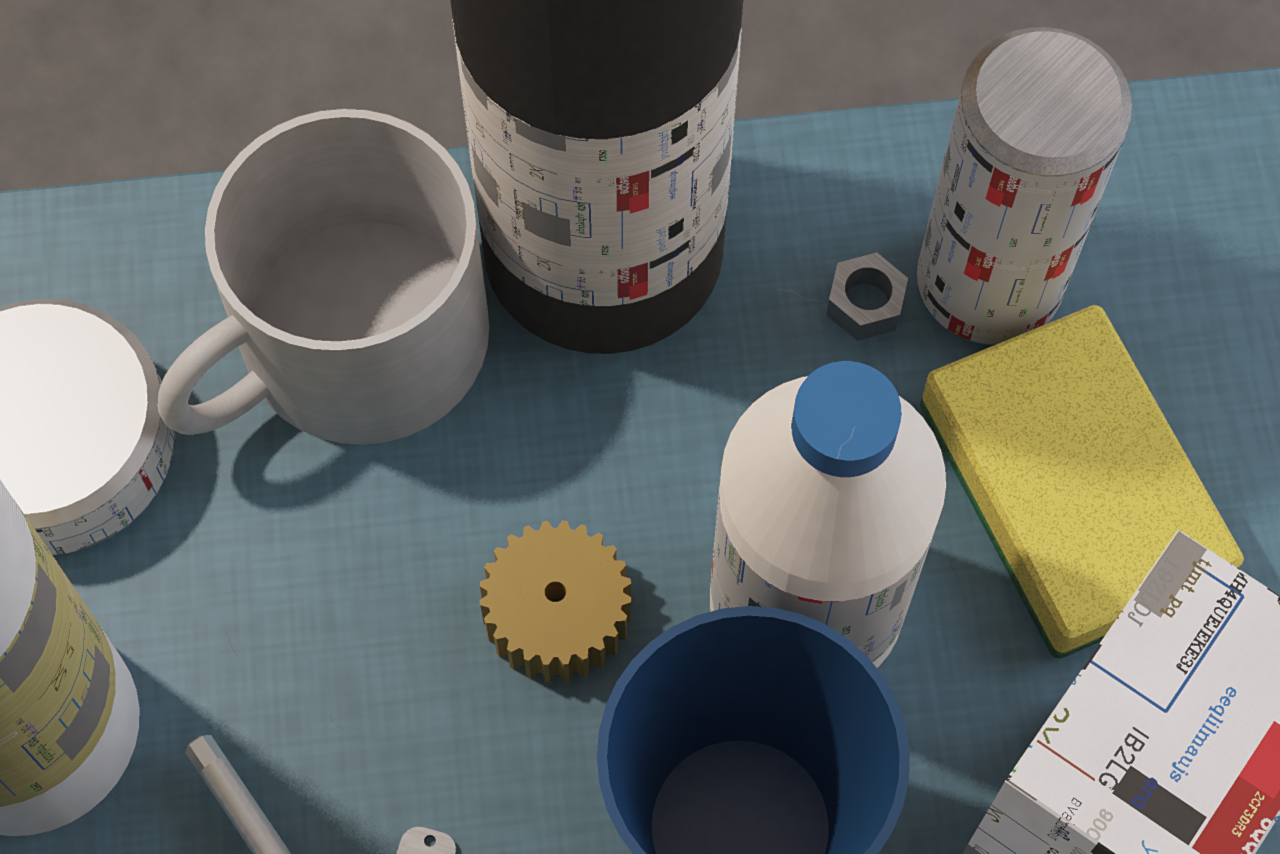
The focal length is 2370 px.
* **the sponge at pixel x=1070, y=471 observed depth:** 80.4 centimeters
* **estimated depth of the mug at pixel x=337, y=271:** 85.6 centimeters
* **range delta the nut at pixel x=876, y=277 minus the can at pixel x=1021, y=182:** 11.6 centimeters
* **depth of the point at x=463, y=150:** 88.0 centimeters
* **the point at x=350, y=140 distance from lens:** 80.8 centimeters
* **closer to camera (the point at x=123, y=297 vs the point at x=1255, y=778):** the point at x=1255, y=778
* **dist the mug at pixel x=337, y=271 to the can at pixel x=1021, y=182:** 25.8 centimeters
* **range offset the point at x=1268, y=574 behind the point at x=753, y=462:** 12.5 centimeters
